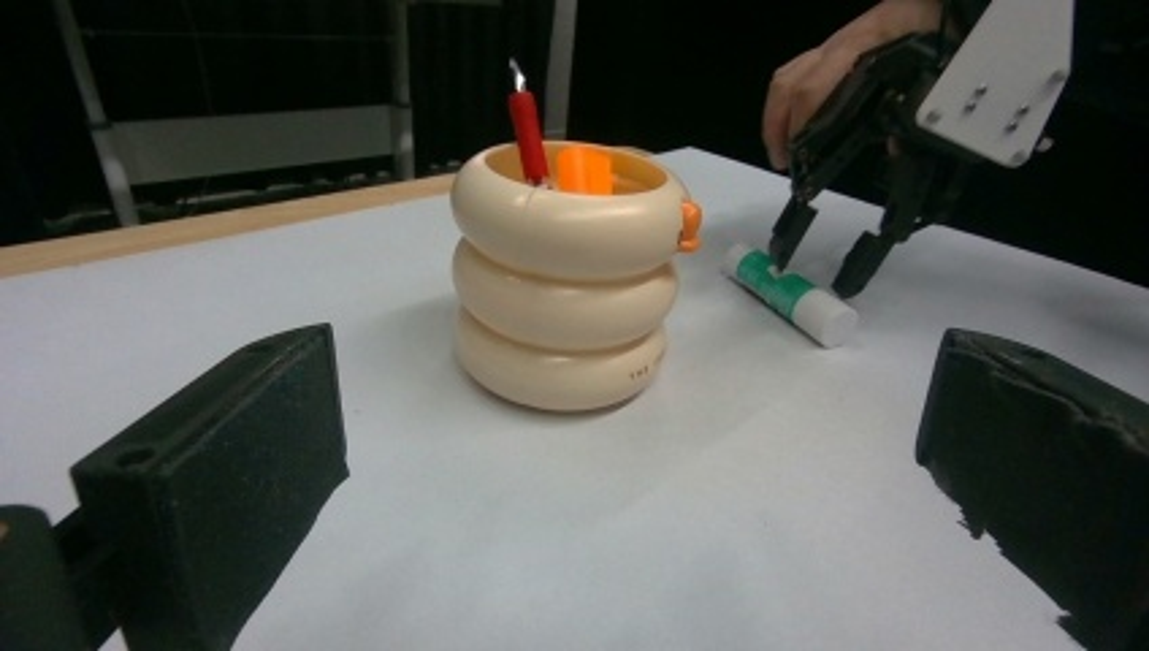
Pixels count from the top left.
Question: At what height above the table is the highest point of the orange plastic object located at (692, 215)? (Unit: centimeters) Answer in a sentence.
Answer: Measured up from the table, the highest point of the orange plastic object located at (692, 215) is at 9.3 centimeters.

